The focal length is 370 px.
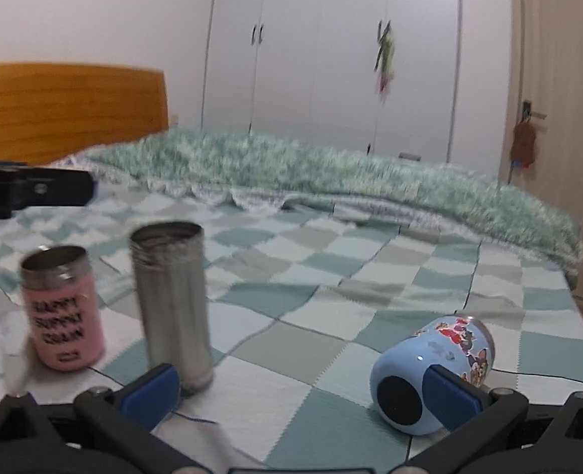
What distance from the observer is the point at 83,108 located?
1.646 metres

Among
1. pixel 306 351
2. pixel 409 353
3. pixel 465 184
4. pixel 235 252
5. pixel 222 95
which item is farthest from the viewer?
pixel 222 95

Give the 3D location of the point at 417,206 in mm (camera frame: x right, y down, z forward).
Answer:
(318, -82, 907)

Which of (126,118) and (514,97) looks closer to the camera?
(514,97)

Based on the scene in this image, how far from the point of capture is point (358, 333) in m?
0.437

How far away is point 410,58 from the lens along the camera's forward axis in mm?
1900

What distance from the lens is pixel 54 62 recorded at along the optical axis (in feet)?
4.703

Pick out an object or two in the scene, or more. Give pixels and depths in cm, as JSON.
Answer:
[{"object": "checked bedspread", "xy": [342, 318], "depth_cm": 46.9}, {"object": "pink cup", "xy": [63, 306], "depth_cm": 29.6}]

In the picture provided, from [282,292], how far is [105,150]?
1.250 meters

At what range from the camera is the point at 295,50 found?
219.8 cm

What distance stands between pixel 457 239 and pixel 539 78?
4.985 feet

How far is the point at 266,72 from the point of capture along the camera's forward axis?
232.7 centimetres

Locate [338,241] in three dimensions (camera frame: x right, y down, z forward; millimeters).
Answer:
(100, 9, 786)

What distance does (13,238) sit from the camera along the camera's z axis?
0.695m

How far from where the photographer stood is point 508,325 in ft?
1.412

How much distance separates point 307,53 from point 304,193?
1.539 m

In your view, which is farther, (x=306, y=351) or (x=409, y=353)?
(x=306, y=351)

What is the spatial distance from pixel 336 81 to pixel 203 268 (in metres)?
2.103
